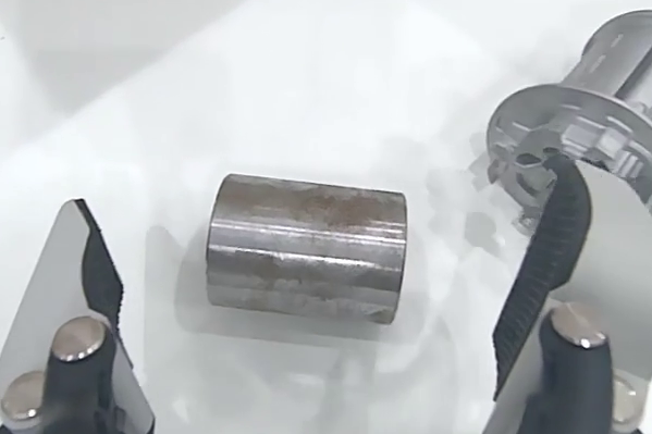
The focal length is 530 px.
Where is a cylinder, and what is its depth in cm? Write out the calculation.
Location: (286, 245)
Edges: (207, 237), (404, 260)
Span in the image = sqrt((404 - 207)^2 + (260 - 237)^2) = 198 px
Actual span: about 4.9 cm
Distance = focal length * actual span / span in the image = 530 * 4.9 / 198 = 13.1 cm
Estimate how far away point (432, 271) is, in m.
0.168
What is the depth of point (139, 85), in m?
0.186
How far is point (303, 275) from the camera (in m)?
0.131
